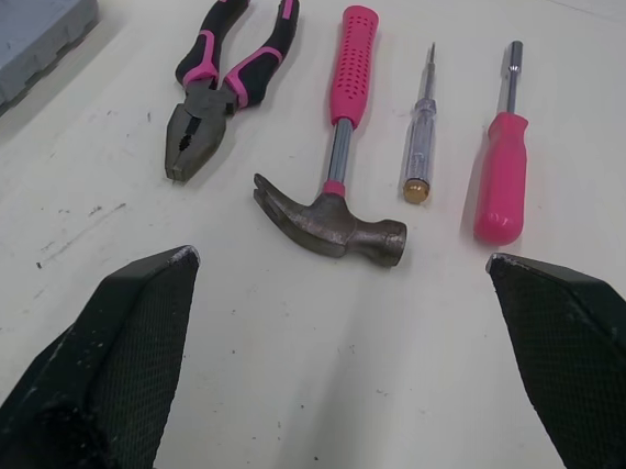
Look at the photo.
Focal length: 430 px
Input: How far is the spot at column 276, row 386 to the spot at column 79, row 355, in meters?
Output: 0.120 meters
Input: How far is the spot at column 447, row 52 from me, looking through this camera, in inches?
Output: 11.2 inches
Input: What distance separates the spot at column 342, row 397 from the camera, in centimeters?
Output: 17.2 centimeters
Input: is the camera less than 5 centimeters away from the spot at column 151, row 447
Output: No
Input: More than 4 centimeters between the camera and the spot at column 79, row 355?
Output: Yes
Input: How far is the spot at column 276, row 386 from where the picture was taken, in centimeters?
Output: 17.0 centimeters
